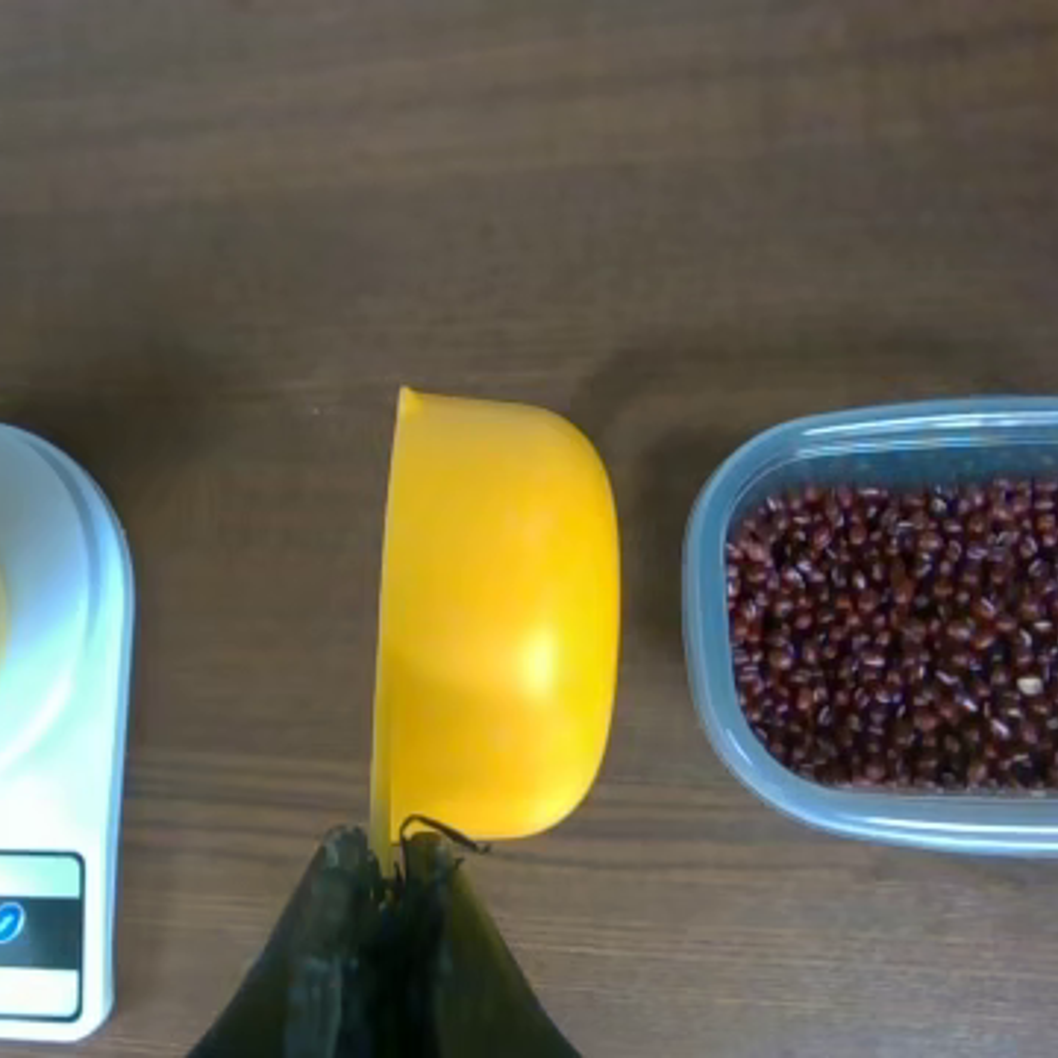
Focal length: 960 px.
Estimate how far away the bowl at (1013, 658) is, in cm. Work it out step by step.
Physical size ≈ 12.1 cm
Opposite edges: (1013, 401), (1013, 853)
Apparent size = 853 − 401 = 452 px
Depth = focal length × physical size / apparent size = 960 × 12.1 / 452 = 25.7 cm
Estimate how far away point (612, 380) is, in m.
0.366
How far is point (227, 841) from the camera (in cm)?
34.1
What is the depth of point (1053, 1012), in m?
0.287
